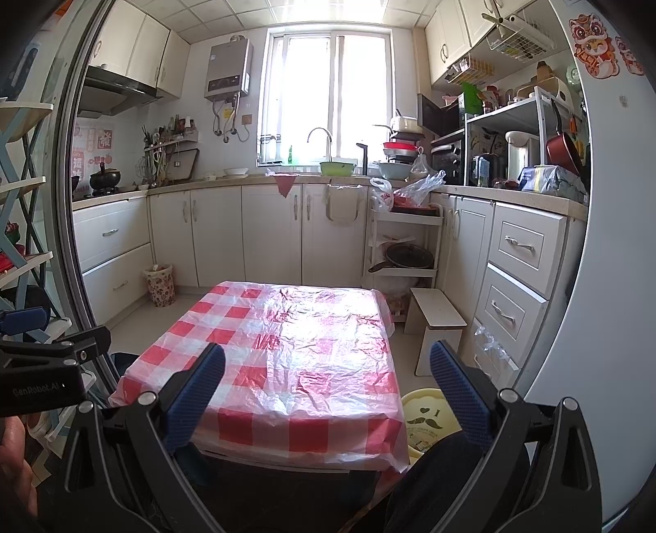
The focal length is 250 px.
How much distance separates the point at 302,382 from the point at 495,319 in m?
0.691

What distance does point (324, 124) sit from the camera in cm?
180.9

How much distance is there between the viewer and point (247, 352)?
1.545 ft

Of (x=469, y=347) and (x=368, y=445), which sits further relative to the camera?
(x=469, y=347)

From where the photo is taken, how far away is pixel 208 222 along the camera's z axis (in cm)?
146.6

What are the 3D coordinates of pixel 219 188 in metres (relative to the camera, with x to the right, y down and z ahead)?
(-0.671, -0.535, 1.394)

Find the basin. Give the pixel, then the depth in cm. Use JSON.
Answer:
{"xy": [431, 413], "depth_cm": 59.7}

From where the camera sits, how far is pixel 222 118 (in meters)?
1.679

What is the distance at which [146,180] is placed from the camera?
5.468ft

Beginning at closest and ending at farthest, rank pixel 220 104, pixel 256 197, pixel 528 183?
pixel 528 183
pixel 256 197
pixel 220 104

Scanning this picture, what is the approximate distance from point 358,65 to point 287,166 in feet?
3.748

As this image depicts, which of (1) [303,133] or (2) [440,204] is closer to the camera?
(2) [440,204]

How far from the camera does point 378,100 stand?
1.725 metres

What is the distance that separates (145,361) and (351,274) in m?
1.278

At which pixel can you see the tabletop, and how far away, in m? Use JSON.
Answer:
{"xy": [286, 336], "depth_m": 0.538}

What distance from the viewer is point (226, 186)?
1.391 meters

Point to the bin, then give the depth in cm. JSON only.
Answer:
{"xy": [159, 285], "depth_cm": 141.4}

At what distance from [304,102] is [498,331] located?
2.088m

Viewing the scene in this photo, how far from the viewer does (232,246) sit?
1.521 metres

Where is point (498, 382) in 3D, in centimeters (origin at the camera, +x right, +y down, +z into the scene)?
(56.2, 35.4, 63.8)
